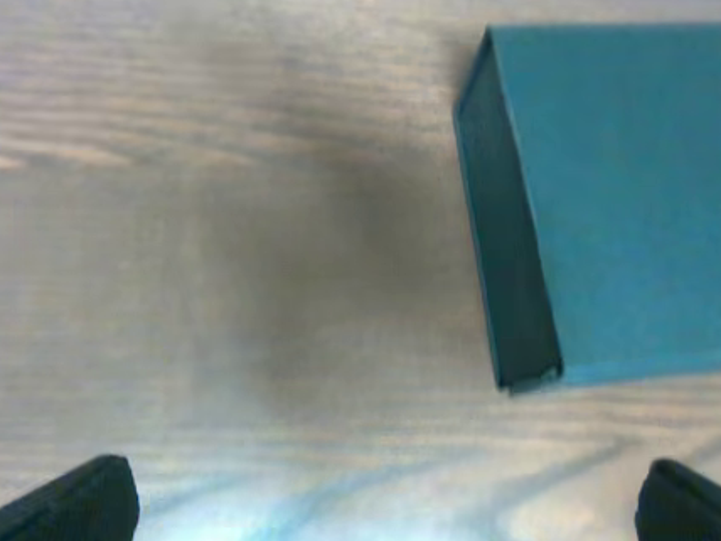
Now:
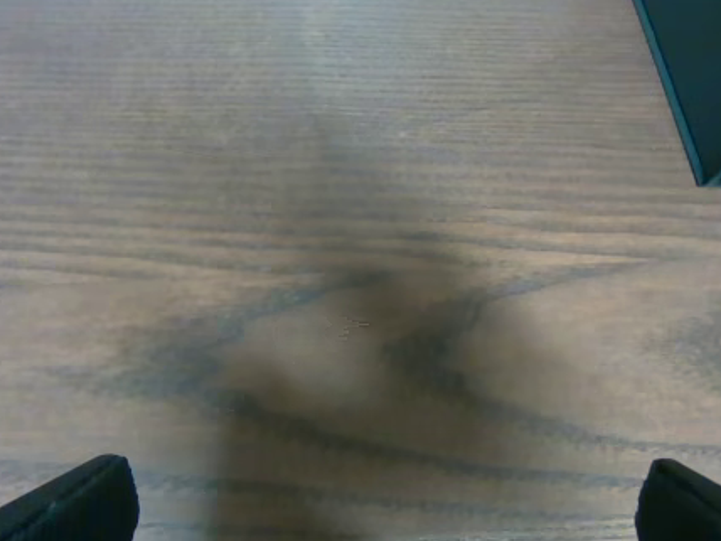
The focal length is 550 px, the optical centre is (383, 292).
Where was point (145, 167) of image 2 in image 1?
[46, 389]
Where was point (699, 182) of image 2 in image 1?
[497, 389]
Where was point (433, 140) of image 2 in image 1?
[287, 355]
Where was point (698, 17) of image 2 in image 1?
[495, 264]
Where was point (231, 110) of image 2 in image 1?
[118, 330]
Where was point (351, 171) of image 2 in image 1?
[219, 386]
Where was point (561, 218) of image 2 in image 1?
[385, 423]
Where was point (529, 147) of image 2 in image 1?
[365, 358]
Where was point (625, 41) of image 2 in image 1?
[454, 249]
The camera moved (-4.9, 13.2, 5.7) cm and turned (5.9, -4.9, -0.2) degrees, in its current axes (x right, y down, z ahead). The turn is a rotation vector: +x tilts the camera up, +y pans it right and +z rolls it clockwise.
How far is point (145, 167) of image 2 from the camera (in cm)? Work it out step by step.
In image 1: (46, 389)
Lens distortion: small
Without the rotation = (46, 389) rotated by (-5.9, 4.9, 0.2) degrees = (100, 442)
Shift in y = 442 − 167 = 275 px
Pixels from centre = 442 − 292 = 150 px
Depth = (focal length × move down − pixels from centre × move ahead) ÷ shift = (550 × 13.2 − 150 × 5.7) ÷ 275 = (7260 − 855) ÷ 275 = 6405 ÷ 275 = 23.3 cm
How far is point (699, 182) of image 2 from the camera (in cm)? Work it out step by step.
In image 1: (497, 389)
Lens distortion: small
Without the rotation = (497, 389) rotated by (-5.9, 4.9, 0.2) degrees = (550, 452)
Shift in y = 452 − 182 = 270 px
Pixels from centre = 452 − 292 = 160 px
Depth = (focal length × move down − pixels from centre × move ahead) ÷ shift = (550 × 13.2 − 160 × 5.7) ÷ 270 = (7260 − 912) ÷ 270 = 6348 ÷ 270 = 23.5 cm
